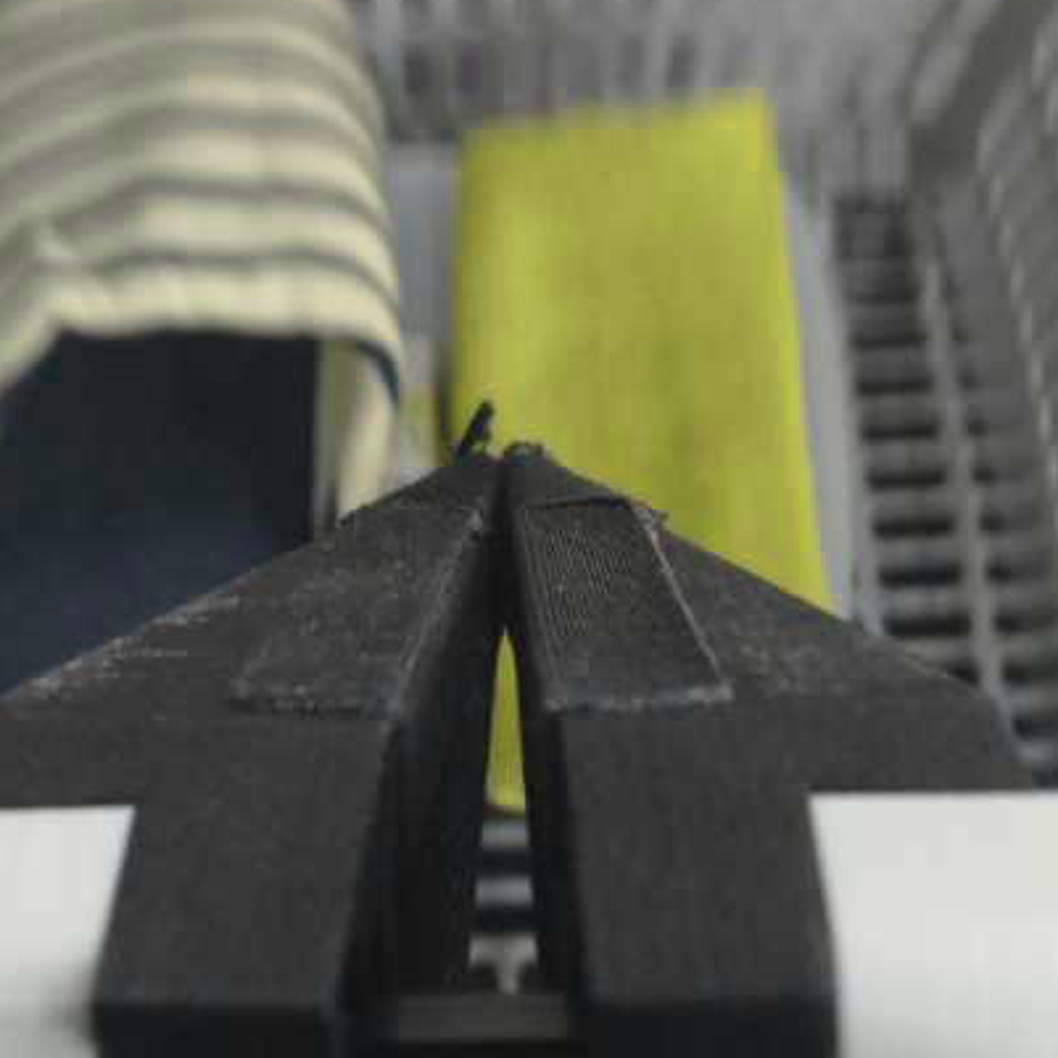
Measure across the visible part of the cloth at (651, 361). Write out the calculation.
True size: about 7.8 cm
Endpoints: (449, 382), (798, 346)
Apparent size = sqrt((798 - 449)^2 + (382 - 346)^2) = 351 px
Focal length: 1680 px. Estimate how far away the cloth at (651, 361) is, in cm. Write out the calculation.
Distance from the camera = focal length * true size / apparent size = 1680 * 7.8 / 351 = 37.3 cm
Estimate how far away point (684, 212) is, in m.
0.382
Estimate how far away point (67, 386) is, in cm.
35.8
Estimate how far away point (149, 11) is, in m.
0.384
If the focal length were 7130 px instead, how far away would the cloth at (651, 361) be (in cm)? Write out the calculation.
Distance from the camera = focal length * true size / apparent size = 7130 * 7.8 / 351 = 158.4 cm
